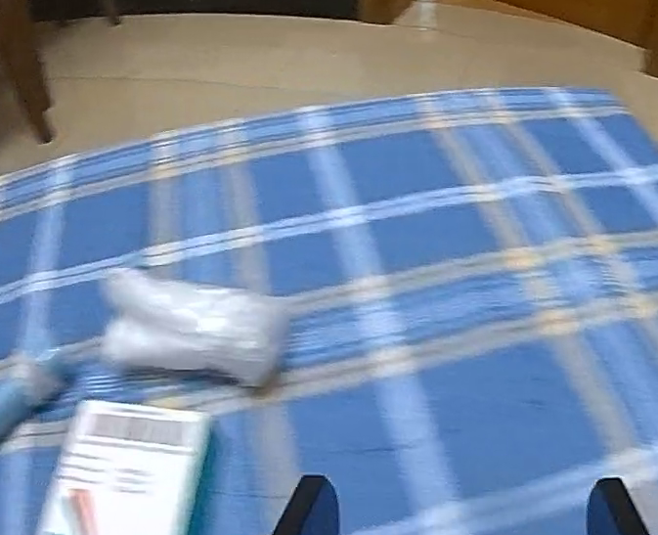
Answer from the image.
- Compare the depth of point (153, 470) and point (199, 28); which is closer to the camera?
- Point (153, 470).
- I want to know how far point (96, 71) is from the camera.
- 178.7cm.
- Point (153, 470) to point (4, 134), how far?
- 176.0cm.
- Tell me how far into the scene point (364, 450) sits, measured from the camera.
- 19.2cm.
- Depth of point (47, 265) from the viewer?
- 27.7cm.
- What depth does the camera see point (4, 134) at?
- 158.9cm.
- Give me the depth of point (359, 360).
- 21.9cm.
